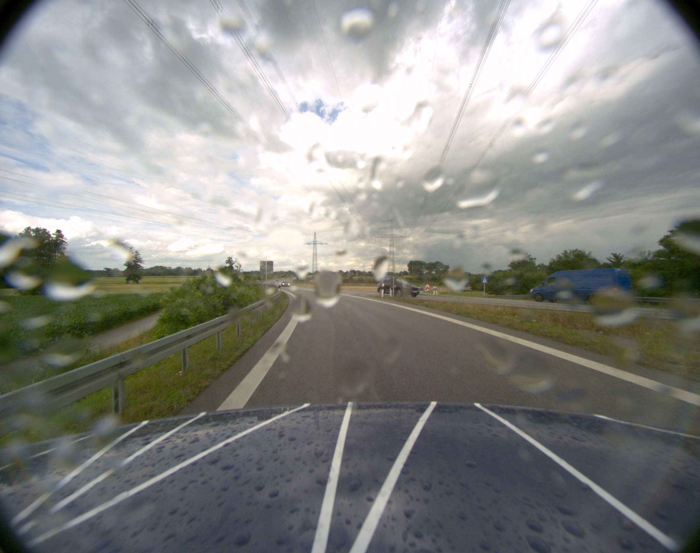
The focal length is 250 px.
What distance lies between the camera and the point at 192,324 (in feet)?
29.4

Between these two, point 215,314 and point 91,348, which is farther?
point 91,348

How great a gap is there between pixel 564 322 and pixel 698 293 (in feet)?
84.7

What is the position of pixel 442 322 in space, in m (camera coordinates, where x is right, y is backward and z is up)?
(3.03, -8.16, -1.43)

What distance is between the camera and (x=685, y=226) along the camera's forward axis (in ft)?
80.9

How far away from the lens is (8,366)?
15.3 metres

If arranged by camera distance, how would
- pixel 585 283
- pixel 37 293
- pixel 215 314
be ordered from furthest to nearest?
pixel 37 293 → pixel 585 283 → pixel 215 314

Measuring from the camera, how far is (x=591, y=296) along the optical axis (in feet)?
58.1

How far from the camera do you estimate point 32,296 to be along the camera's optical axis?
4654 centimetres

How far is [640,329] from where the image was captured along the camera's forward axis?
7.34m

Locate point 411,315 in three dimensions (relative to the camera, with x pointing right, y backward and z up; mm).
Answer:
(2376, -9785, -1438)

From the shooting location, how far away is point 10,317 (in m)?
24.5

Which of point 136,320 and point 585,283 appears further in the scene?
point 136,320

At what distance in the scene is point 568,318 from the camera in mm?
9237

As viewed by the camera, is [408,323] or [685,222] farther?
[685,222]

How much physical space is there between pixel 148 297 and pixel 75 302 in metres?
9.06

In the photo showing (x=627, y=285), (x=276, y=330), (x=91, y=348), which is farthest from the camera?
(x=627, y=285)

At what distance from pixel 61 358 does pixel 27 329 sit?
12.8 meters

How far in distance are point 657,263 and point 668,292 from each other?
282cm

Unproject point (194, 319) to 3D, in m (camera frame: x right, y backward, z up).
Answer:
(-5.70, -8.94, -1.46)

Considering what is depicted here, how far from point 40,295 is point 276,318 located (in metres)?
71.4

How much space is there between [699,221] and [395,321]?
37.3 metres

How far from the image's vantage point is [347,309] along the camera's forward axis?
12.2m
